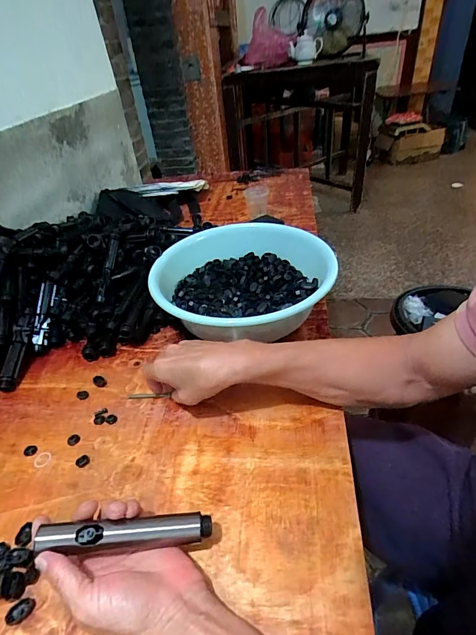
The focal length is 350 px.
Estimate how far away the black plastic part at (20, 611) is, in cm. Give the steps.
Edges: (6, 624), (34, 599)
True size ≈ 3.4 cm
Apparent size = √((34 - 6)² + (624 - 599)²) = 38 px
Distance from the camera = focal length · true size / apparent size = 350 · 3.4 / 38 = 31.3 cm
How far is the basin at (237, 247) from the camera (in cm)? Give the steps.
Edges: (147, 282), (335, 282)
True size ≈ 32.3 cm
Apparent size = 335 - 147 = 188 px
Distance from the camera = focal length · true size / apparent size = 350 · 32.3 / 188 = 60.1 cm
